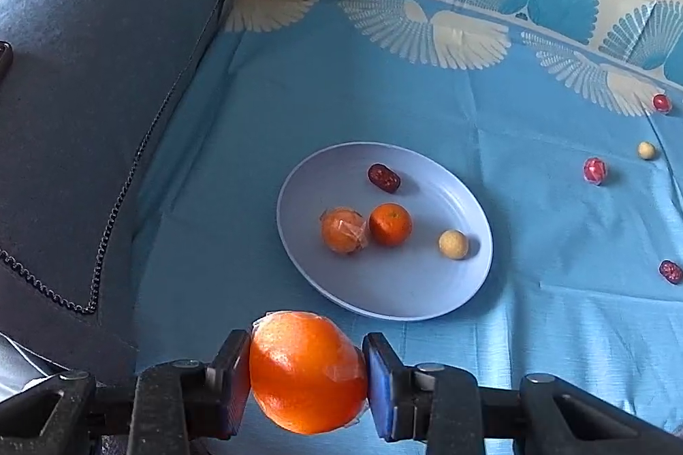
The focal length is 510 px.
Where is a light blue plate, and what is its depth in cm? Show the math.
Location: (434, 297)
Opposite edges: (276, 207), (492, 256)
Span in pixels = sqrt((492 - 276)**2 + (256 - 207)**2) = 221 px
Real span ~ 19.4 cm
Distance = focal length * real span / span in pixels = 510 * 19.4 / 221 = 44.8 cm
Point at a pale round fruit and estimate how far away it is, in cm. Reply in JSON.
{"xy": [453, 244], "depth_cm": 43.0}
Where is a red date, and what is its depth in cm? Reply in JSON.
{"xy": [385, 176], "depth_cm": 47.4}
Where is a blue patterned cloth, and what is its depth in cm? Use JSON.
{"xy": [564, 243], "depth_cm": 47.3}
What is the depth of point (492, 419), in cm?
9.1
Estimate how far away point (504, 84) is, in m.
0.63
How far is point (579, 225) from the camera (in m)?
0.49
